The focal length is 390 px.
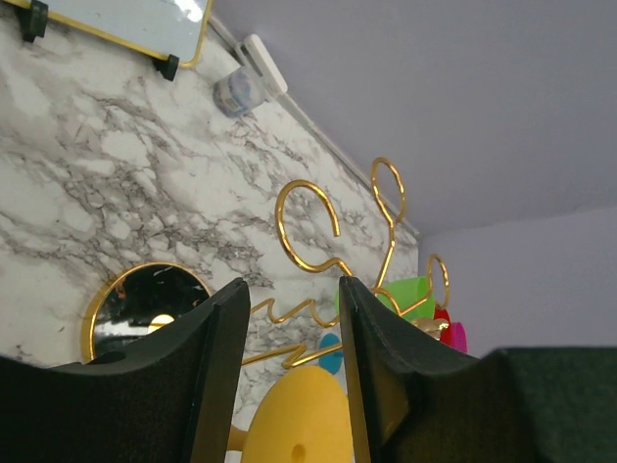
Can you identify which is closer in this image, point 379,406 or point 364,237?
point 379,406

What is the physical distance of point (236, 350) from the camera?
118 millimetres

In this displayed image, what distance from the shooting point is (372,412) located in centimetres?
7.4

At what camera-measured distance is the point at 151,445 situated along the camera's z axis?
61mm

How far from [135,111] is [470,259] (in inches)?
35.79

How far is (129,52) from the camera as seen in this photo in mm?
470

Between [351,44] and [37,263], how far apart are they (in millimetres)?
531

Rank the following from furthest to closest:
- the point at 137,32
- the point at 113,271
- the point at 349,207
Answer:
the point at 349,207, the point at 137,32, the point at 113,271

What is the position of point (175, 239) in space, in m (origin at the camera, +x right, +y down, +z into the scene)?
(-0.165, 0.010, 0.479)

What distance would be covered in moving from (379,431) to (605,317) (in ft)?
3.23

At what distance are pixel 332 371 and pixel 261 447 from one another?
22.29 inches

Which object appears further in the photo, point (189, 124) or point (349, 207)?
point (349, 207)

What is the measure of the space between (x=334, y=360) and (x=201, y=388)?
640 mm

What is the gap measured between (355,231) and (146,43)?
20.94 inches

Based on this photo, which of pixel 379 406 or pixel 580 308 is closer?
pixel 379 406

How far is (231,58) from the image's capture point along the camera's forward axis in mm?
616

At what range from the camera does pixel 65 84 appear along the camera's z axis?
1.324 ft

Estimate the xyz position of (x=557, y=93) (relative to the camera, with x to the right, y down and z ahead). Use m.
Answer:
(0.420, -0.233, 0.639)

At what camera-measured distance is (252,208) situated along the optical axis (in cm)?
59.5

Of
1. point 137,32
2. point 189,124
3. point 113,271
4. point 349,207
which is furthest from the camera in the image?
point 349,207

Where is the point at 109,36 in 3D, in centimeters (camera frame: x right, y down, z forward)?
(-22.0, -21.4, 42.3)

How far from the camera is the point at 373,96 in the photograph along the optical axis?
70.8 cm

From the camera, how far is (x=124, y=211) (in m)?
0.43
